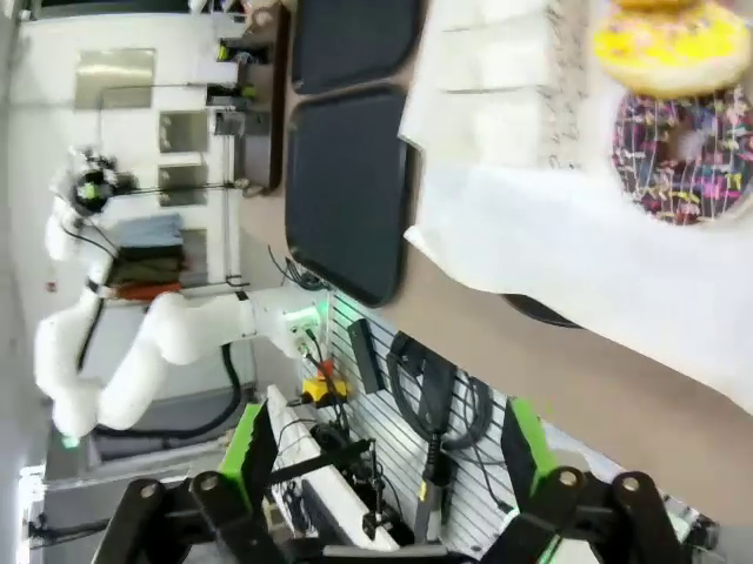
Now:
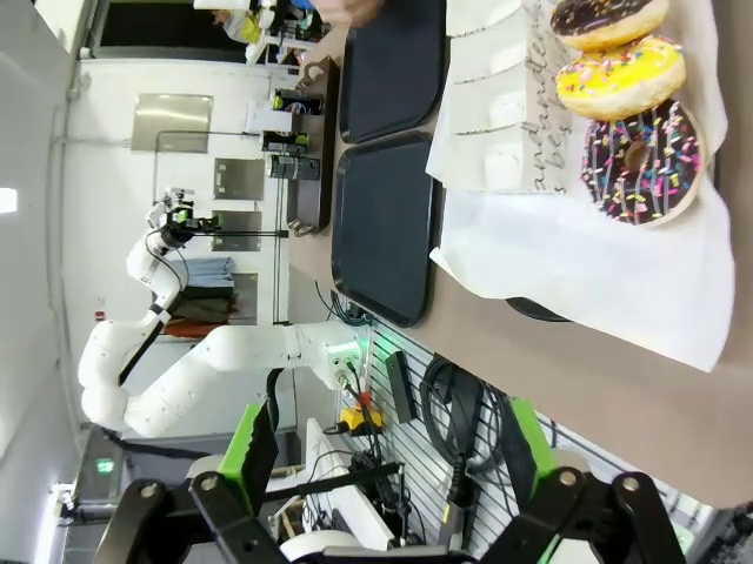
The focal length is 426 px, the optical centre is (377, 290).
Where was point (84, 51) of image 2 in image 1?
[24, 13]
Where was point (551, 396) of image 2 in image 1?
[552, 399]
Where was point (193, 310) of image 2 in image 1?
[141, 271]
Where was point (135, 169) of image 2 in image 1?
[79, 130]
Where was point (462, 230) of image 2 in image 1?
[444, 207]
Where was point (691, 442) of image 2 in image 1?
[712, 462]
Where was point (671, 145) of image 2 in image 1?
[735, 138]
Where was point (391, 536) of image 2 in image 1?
[366, 510]
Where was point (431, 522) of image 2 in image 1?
[406, 495]
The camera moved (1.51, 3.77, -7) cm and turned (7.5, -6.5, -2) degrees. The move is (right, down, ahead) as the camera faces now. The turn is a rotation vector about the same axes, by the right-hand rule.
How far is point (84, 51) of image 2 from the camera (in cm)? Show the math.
Same point in image 1: (24, 13)
Lens distortion: too large to triangulate
Depth by eye ~ 309.2 cm
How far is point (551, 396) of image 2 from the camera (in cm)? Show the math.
Same point in image 1: (552, 399)
Lens distortion: too large to triangulate
Depth by eye ~ 35.5 cm
